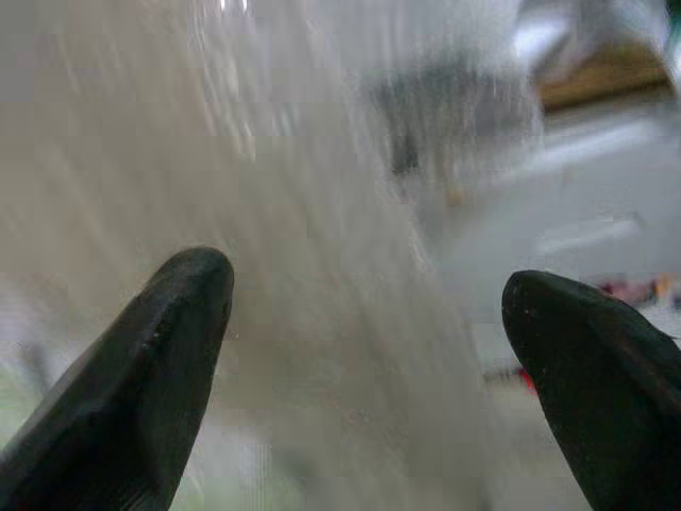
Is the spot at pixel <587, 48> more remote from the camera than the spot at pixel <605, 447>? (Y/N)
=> Y
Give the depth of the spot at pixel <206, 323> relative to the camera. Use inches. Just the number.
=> 3
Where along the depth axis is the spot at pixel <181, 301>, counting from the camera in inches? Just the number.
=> 3
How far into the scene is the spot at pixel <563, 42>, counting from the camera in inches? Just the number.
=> 14
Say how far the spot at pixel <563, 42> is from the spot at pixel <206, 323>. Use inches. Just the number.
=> 15
